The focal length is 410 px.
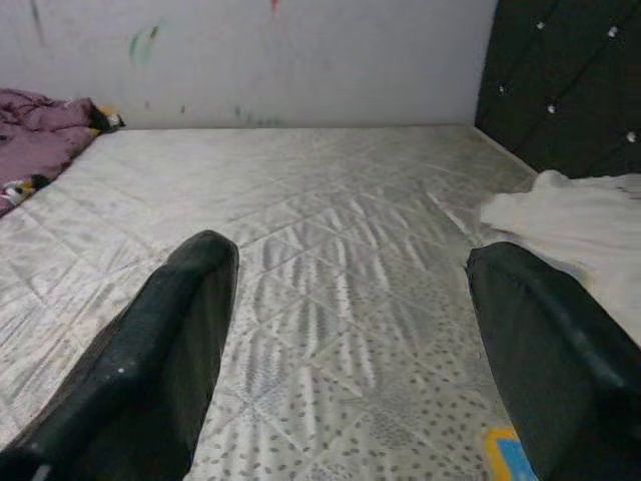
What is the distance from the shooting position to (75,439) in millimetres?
52

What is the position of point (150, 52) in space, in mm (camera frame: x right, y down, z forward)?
(-555, -598, 1332)

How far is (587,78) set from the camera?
0.910 m

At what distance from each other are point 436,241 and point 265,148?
66.7cm

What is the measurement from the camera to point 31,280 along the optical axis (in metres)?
0.702

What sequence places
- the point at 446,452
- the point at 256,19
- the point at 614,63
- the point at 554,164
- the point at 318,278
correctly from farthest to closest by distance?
the point at 256,19, the point at 554,164, the point at 614,63, the point at 318,278, the point at 446,452

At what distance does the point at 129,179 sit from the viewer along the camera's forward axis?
1.063 m

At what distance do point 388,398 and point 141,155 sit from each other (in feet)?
3.407

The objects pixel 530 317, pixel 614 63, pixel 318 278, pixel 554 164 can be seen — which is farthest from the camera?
pixel 554 164

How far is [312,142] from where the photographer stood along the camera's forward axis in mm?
1317

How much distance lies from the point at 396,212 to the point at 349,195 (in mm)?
131

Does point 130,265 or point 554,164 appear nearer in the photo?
point 130,265

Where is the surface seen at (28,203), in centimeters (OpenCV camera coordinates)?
(-67.9, -7.4, 94.9)

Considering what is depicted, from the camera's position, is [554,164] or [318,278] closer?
[318,278]

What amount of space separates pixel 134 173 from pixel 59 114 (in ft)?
1.503

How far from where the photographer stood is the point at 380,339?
58.4 centimetres

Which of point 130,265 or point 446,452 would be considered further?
point 130,265

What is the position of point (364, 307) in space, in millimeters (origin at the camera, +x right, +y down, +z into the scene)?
(68, 112, 642)

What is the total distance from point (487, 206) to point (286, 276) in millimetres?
392

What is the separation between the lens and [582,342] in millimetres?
63

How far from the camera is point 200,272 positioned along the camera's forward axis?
0.257 ft

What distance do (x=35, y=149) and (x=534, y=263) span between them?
1.380 m

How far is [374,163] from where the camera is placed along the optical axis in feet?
3.820
